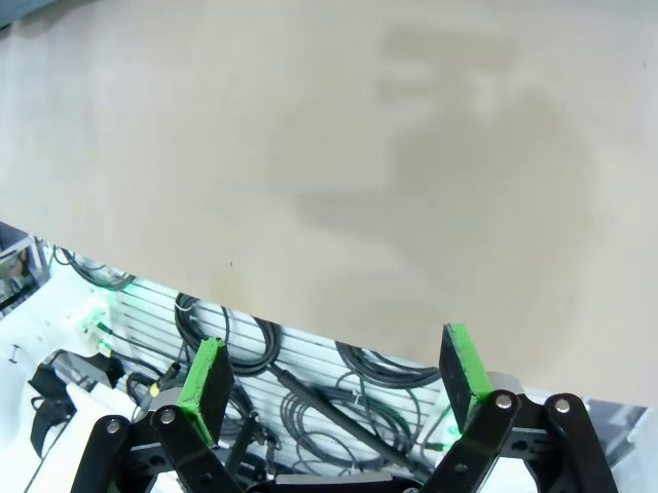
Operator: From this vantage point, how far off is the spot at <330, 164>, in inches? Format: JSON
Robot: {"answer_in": 10}
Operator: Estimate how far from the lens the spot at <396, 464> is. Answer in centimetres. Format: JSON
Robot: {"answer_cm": 56}
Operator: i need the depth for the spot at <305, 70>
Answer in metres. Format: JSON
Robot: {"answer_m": 0.24}
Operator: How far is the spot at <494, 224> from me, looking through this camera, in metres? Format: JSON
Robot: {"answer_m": 0.23}
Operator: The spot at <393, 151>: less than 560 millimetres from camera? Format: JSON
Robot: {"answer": true}
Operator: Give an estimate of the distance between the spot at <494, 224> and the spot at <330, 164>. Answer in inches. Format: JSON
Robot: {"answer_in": 5}
